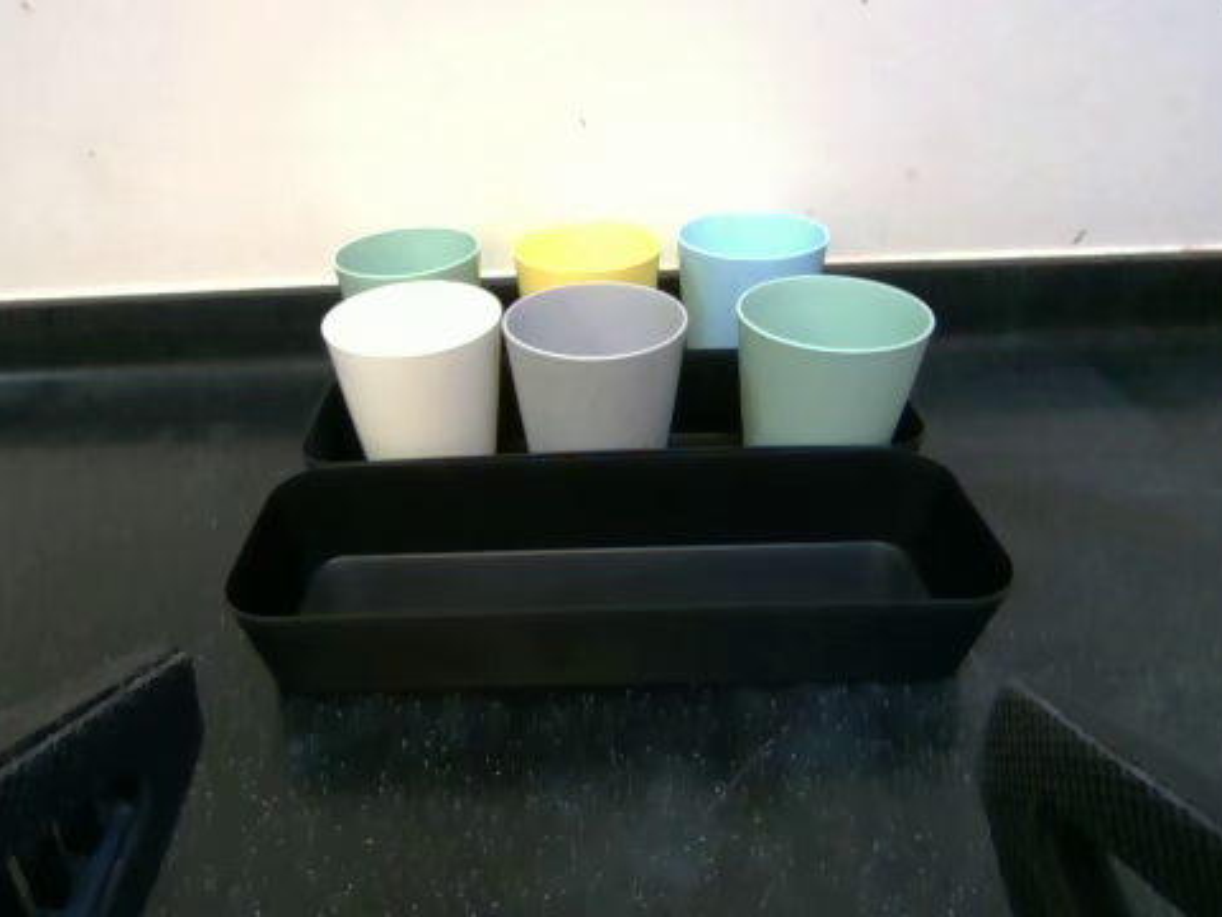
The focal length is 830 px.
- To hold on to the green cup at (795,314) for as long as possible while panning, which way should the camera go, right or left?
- right
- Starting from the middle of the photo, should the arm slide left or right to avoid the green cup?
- left
